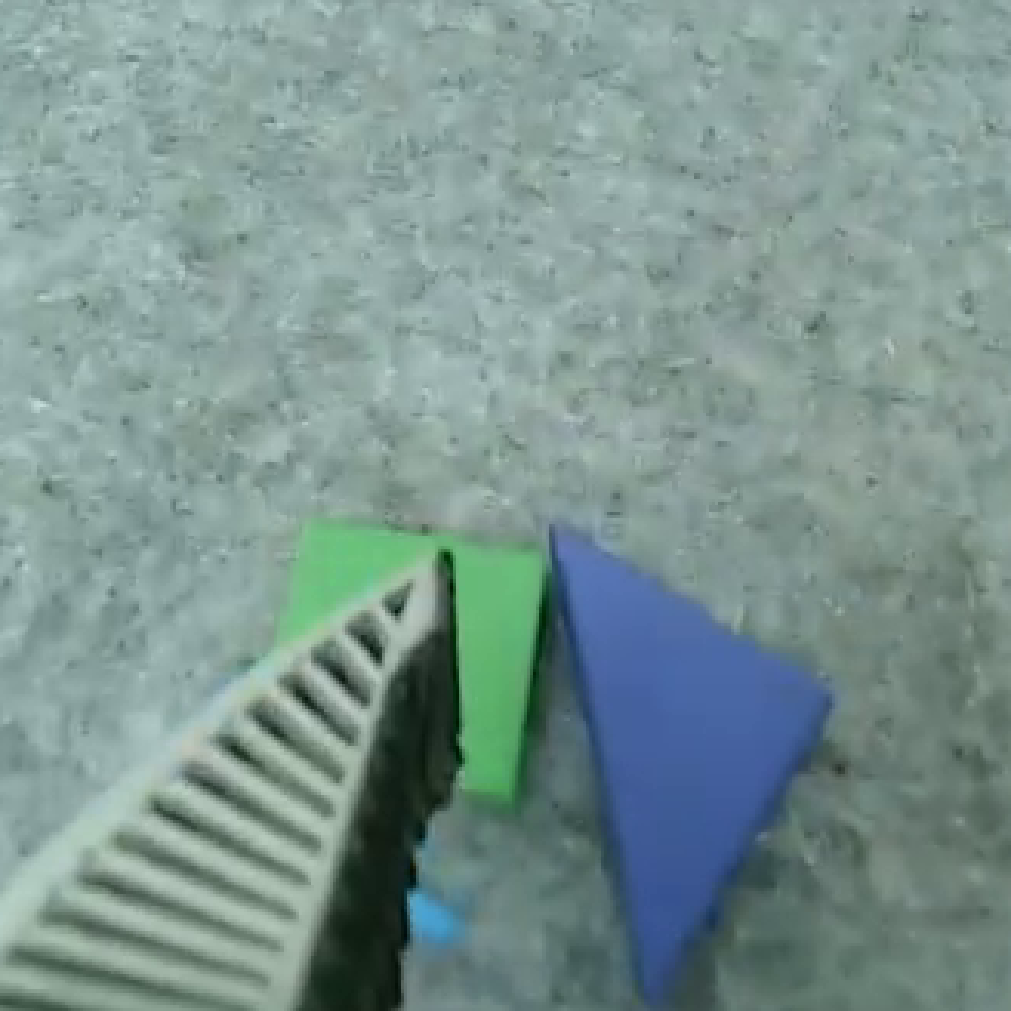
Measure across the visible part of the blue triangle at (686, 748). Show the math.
True size: about 3.3 cm
Endpoints: (595, 768), (824, 720)
Size in the image = sqrt((824 - 595)^2 + (768 - 720)^2) = 234 px
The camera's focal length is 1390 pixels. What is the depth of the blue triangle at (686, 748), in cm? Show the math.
Distance from the camera = focal length * true size / size in the image = 1390 * 3.3 / 234 = 19.6 cm
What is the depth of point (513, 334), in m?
0.232
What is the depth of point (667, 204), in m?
0.254
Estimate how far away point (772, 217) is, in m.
0.257
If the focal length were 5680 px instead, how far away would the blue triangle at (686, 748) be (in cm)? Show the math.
Distance from the camera = focal length * true size / size in the image = 5680 * 3.3 / 234 = 80.1 cm
